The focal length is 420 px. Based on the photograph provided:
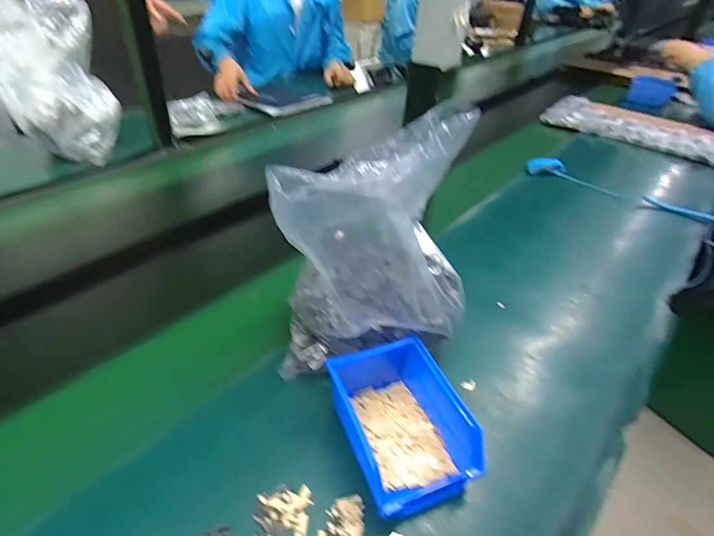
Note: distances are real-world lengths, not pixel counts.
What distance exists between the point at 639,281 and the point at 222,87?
1.18 meters

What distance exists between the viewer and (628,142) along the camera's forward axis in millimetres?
1149

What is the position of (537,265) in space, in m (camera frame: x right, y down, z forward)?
(0.302, -0.005, 0.722)

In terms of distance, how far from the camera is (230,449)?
40.8 centimetres

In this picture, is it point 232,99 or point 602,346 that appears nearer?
point 602,346

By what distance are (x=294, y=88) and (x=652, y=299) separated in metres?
1.39

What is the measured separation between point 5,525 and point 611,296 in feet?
2.54

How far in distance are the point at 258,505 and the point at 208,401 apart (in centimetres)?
11.8

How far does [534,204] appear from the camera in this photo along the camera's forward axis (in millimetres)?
861

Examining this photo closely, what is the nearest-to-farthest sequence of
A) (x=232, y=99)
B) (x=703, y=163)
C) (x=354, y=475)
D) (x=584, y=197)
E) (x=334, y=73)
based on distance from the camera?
1. (x=354, y=475)
2. (x=584, y=197)
3. (x=703, y=163)
4. (x=232, y=99)
5. (x=334, y=73)

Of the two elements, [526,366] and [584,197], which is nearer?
[526,366]

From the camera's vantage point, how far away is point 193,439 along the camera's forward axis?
0.41 meters

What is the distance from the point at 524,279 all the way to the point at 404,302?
310mm

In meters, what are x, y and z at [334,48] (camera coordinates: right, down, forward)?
(-0.089, -0.851, 1.635)

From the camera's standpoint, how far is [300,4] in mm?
1483

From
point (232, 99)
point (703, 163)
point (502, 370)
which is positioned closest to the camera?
point (502, 370)

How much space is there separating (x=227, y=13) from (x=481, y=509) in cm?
160.5

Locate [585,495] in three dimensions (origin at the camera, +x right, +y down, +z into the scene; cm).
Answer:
(22.1, 22.0, 42.0)

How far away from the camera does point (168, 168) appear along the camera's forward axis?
1.00m

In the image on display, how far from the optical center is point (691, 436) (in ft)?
4.20

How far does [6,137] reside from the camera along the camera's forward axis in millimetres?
1253

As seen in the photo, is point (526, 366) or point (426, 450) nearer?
point (426, 450)

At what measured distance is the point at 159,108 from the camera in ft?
2.97
